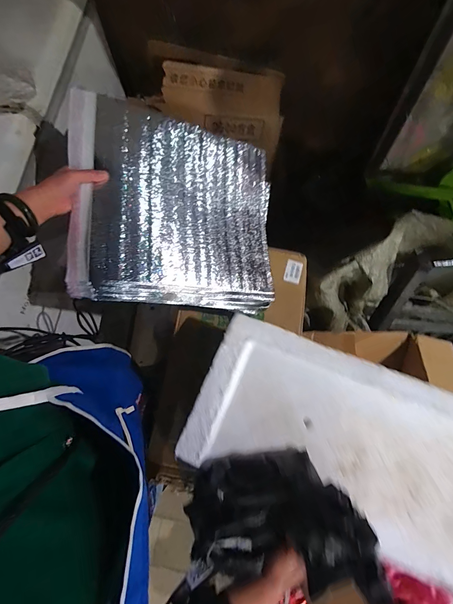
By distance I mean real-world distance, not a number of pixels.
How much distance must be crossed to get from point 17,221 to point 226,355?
1.379ft

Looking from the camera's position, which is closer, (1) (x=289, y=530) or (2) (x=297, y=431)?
(1) (x=289, y=530)

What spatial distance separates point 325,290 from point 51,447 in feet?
2.25

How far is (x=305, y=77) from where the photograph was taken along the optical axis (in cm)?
117.1

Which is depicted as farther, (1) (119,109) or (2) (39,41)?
(2) (39,41)

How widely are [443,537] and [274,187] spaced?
1.32m

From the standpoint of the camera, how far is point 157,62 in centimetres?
114.9

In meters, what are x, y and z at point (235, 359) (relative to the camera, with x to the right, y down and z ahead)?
(0.017, 0.112, 0.585)

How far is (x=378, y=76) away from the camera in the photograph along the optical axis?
3.572ft

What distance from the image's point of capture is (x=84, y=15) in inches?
32.86

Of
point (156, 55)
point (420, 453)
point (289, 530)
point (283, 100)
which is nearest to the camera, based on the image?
point (289, 530)

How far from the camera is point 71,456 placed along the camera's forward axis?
27.4 centimetres

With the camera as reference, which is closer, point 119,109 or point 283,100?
point 119,109

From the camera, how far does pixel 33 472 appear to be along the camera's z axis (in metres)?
0.23

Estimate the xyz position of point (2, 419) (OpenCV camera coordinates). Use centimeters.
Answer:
(-17.0, 8.9, 22.8)

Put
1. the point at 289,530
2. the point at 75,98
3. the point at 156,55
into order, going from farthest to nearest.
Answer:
the point at 156,55 → the point at 75,98 → the point at 289,530

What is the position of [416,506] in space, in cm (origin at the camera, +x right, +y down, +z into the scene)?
(31.1, 33.3, 49.0)

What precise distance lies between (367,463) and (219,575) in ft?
0.94

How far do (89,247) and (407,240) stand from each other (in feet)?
2.71

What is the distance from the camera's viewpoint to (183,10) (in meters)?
1.05

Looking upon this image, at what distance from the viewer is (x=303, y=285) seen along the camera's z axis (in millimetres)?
767

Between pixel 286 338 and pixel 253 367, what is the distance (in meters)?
0.09

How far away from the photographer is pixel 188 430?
1.735 ft
